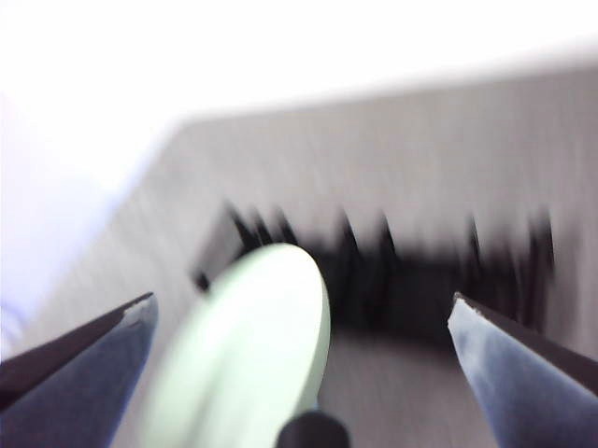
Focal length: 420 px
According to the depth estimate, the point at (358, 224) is 0.602 m from the camera.
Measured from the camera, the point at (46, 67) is 1.113 m away.
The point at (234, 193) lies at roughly 0.772 m from the camera.
